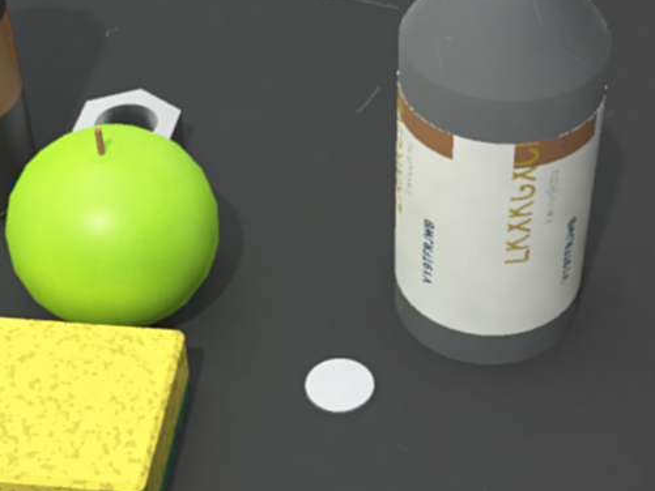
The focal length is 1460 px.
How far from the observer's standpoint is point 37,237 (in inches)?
19.00

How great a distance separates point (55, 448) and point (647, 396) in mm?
197

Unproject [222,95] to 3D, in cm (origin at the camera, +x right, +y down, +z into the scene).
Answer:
(-4.4, -6.3, 62.0)

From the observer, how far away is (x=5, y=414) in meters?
0.459

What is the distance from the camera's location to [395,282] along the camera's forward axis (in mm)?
523

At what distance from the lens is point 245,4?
669 millimetres

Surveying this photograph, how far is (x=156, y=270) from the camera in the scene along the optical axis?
1.588 ft

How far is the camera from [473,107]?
0.431m

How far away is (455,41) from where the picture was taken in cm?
42.9

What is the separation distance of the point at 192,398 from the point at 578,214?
0.472ft

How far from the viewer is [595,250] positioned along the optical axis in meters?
0.547

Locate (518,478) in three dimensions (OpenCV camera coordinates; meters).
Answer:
(0.061, 0.075, 0.471)

